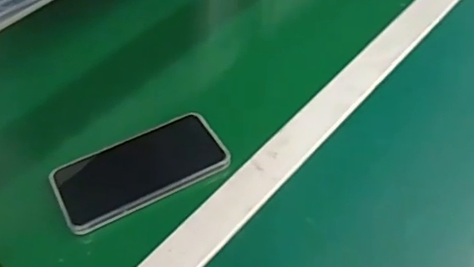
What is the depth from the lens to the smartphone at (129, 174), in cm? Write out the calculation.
Edges: (60, 207), (219, 139)
Physical size across the view ≈ 16.8 cm
Size in the image = √((219 - 60)² + (207 - 139)²) = 173 px
Focal length ≈ 540 px
Distance from the camera = focal length · physical size / size in the image = 540 · 16.8 / 173 = 52.4 cm
